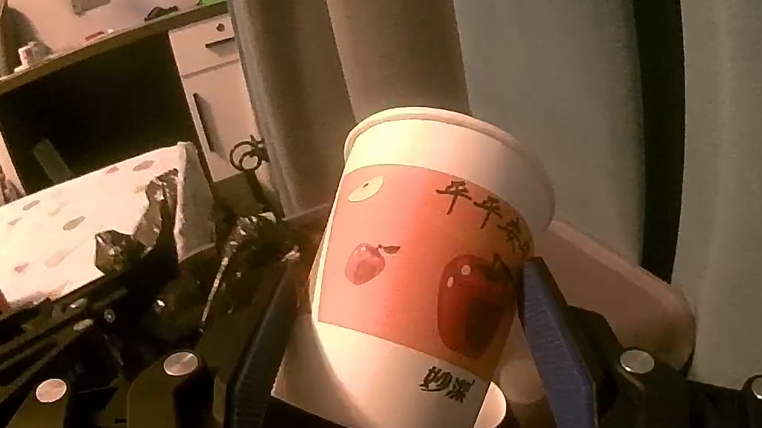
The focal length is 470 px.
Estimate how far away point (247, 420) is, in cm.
7.2
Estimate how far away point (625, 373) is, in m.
0.071
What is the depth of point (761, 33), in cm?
9.5
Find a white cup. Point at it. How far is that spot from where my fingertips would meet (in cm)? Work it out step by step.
Where the fingertips would meet: at (411, 288), depth ≈ 12.9 cm
White cup: at (440, 204), depth ≈ 10.8 cm
Ahead = object depth - fingertip depth = 10.8 - 12.9 = -2.1 cm
Right of the fingertips ≈ 0.7 cm
Down from the fingertips ≈ -2.6 cm
Distance = √(ahead² + right² + down²) = √((-2.1)² + 0.7² + (-2.6)²) = 3.4 cm
